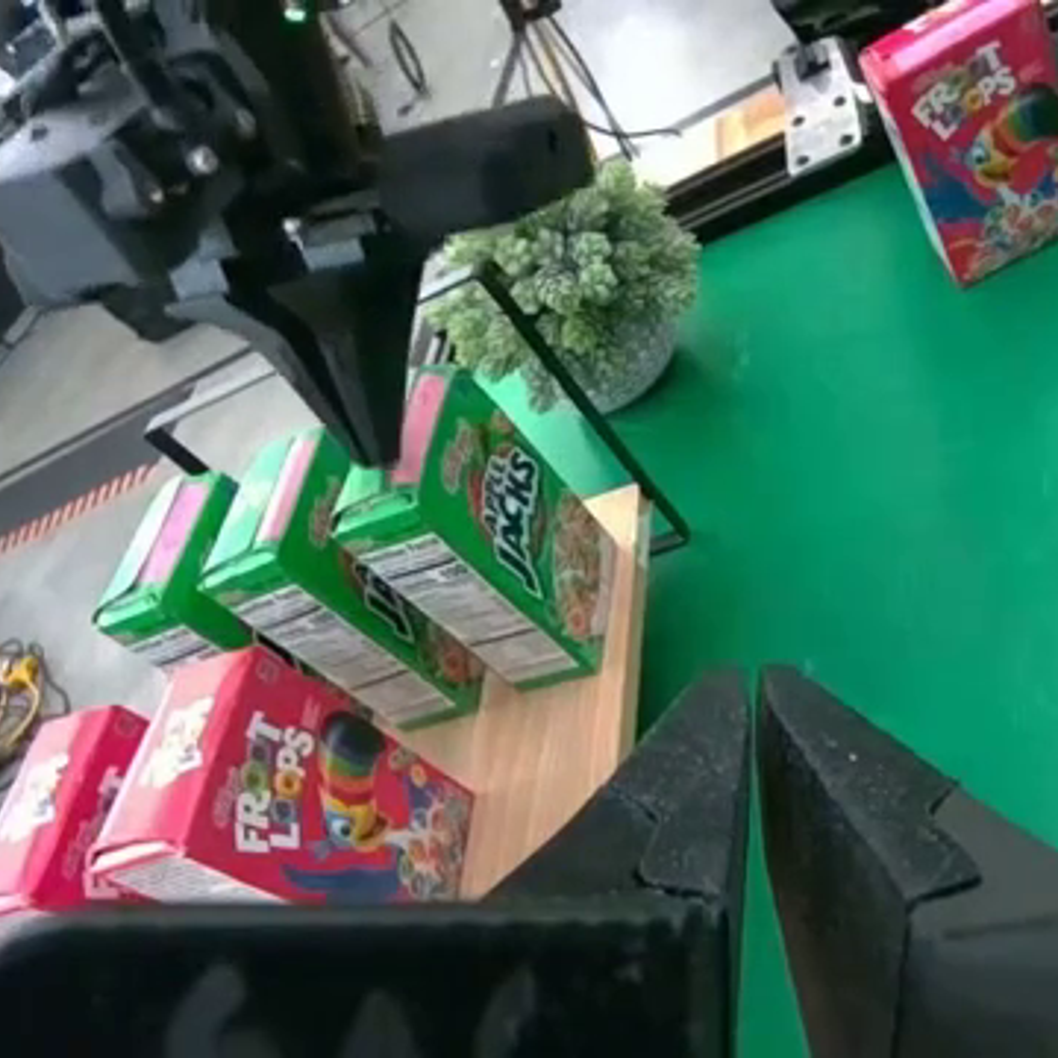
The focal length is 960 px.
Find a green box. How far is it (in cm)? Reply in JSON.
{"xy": [298, 592], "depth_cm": 35.3}
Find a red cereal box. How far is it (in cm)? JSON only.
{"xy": [24, 883], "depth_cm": 29.4}
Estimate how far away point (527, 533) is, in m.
0.377
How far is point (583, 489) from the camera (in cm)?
54.9
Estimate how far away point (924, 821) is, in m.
0.068
